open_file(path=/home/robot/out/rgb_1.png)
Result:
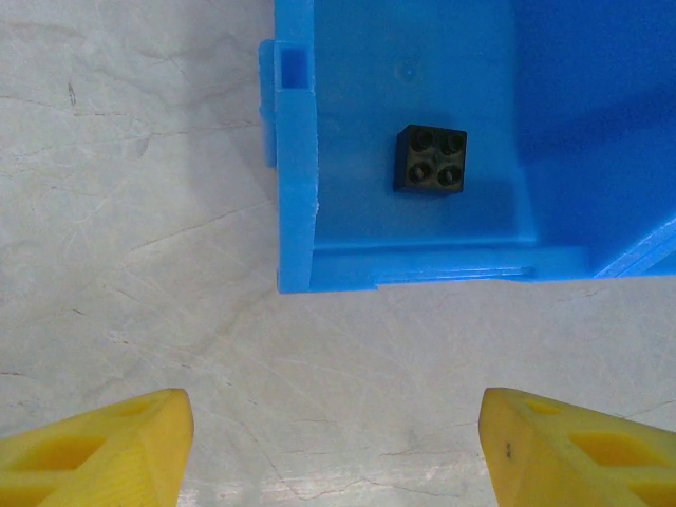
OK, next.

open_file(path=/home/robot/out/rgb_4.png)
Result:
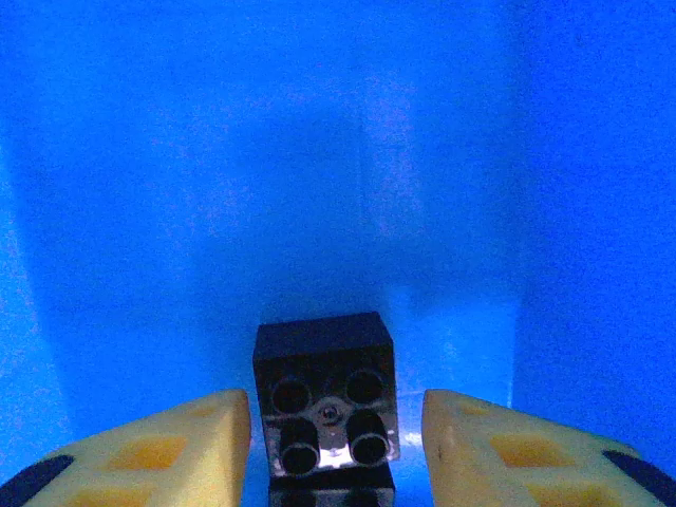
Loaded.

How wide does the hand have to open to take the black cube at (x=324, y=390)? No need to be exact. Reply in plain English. The black cube at (x=324, y=390) is roughly 3 cm across.
